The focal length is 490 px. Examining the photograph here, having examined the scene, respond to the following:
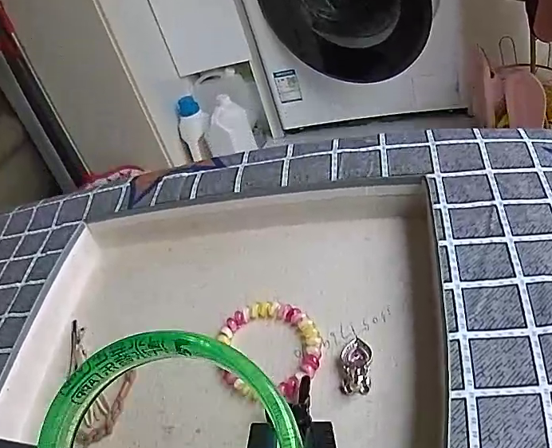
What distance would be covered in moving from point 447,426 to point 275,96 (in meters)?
1.381

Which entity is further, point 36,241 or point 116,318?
point 36,241

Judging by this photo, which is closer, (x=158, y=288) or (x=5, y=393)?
(x=5, y=393)

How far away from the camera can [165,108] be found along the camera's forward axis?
1.360m

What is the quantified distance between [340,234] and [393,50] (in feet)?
3.104

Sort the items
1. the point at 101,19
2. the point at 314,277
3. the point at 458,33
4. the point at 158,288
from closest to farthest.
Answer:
the point at 314,277, the point at 158,288, the point at 101,19, the point at 458,33

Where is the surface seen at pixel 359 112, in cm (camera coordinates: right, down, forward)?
(25.2, -35.1, 147.8)

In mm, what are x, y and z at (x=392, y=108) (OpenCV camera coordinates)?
(352, -365, 1456)

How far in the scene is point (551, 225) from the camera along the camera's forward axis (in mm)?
312

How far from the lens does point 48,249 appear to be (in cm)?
46.3

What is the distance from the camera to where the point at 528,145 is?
381 millimetres

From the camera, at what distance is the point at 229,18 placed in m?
1.346

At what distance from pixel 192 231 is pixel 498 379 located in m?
0.258

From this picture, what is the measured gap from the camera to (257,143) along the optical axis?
1579 millimetres

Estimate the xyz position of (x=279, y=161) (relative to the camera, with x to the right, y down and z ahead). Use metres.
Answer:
(0.003, -0.057, 0.446)

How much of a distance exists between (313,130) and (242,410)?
135.7 cm

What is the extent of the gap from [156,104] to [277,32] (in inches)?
15.19

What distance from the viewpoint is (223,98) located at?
1.414m

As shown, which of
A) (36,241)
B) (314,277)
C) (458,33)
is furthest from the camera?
(458,33)

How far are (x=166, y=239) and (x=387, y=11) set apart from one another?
0.949 m

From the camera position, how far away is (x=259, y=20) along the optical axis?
1.322m

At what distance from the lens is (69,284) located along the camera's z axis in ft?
1.245
